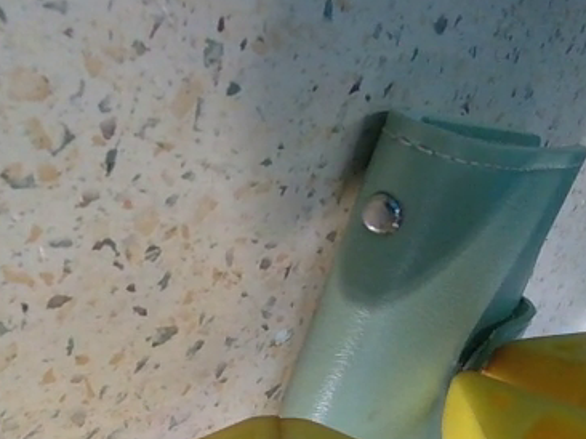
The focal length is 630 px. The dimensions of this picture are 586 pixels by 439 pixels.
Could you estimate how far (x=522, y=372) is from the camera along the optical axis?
136 mm

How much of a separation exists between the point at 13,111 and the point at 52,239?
16mm

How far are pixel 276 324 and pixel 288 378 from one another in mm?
18

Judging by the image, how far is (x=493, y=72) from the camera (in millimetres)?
132

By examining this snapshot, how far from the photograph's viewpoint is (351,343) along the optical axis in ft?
0.361

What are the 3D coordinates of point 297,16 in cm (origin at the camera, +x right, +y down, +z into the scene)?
(0.0, -2.7, 8.4)

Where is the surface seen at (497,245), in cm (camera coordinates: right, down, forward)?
(3.9, 0.5, 12.0)

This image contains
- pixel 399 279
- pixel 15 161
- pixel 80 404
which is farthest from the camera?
pixel 399 279

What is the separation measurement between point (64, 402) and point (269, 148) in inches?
1.79

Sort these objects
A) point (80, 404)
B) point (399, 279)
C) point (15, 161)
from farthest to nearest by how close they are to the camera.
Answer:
point (399, 279)
point (80, 404)
point (15, 161)

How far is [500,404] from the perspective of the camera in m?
0.118

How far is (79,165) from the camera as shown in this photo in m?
0.069

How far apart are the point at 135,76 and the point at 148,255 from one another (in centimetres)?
2.5

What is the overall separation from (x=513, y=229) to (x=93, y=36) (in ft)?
0.287

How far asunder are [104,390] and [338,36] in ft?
0.201

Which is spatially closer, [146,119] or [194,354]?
[146,119]

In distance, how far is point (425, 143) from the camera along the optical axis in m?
0.097

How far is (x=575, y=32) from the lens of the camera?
0.155 meters

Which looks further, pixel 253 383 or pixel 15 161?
pixel 253 383

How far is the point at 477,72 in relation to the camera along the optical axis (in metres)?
0.127

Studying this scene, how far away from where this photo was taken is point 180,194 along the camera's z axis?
0.082 m

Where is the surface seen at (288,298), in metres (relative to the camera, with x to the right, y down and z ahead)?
(-0.001, 0.014, 0.112)
